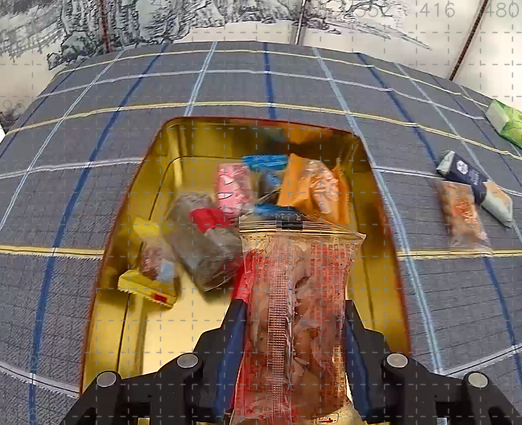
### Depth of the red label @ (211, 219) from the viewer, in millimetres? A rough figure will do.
The camera is separated from the red label @ (211, 219) by 180 mm.

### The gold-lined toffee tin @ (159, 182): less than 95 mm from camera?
no

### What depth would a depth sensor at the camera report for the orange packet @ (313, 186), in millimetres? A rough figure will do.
The photo places the orange packet @ (313, 186) at a depth of 211 mm.

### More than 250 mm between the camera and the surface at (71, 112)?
yes

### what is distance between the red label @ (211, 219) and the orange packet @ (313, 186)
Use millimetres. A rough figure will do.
The real-world distance between the red label @ (211, 219) and the orange packet @ (313, 186) is approximately 82 mm.

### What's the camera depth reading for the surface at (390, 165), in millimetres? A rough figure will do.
The camera sees the surface at (390, 165) at a depth of 293 mm.

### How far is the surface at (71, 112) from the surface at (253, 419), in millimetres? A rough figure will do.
A string stretched from the surface at (71, 112) to the surface at (253, 419) would measure 450 mm.

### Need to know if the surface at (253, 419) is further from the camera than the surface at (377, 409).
yes

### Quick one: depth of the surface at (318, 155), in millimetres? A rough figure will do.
The surface at (318, 155) sits 259 mm from the camera.

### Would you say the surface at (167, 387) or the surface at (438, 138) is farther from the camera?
Given the surface at (167, 387) and the surface at (438, 138), the farther one from the lens is the surface at (438, 138).

